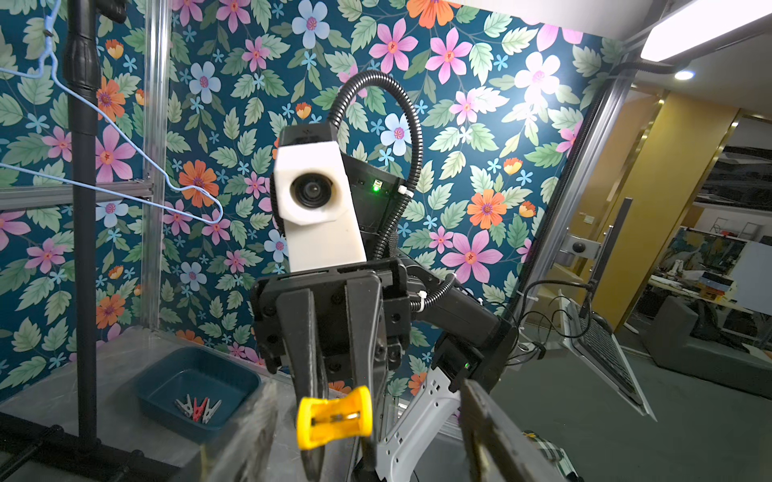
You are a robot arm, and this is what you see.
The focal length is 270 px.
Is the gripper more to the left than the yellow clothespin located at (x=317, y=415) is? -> Nope.
